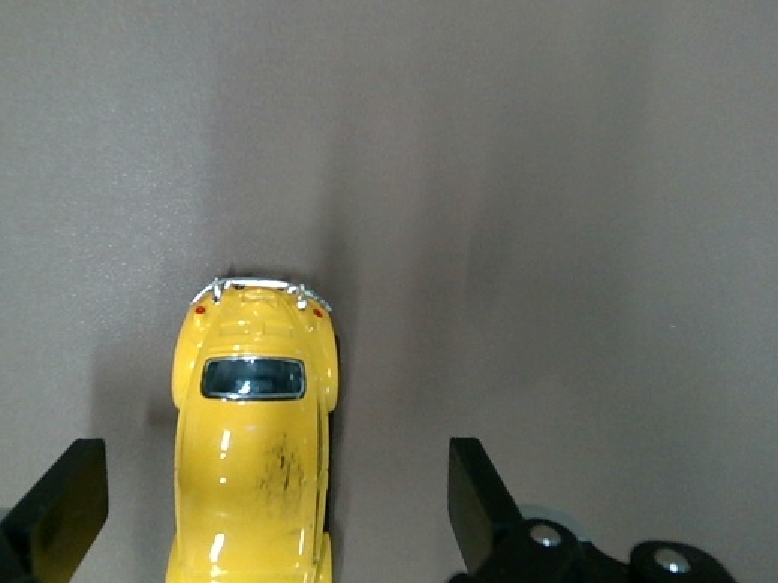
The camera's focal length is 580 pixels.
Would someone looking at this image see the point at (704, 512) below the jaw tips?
Yes
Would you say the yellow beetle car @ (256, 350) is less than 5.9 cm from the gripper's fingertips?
Yes
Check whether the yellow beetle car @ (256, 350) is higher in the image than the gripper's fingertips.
Yes
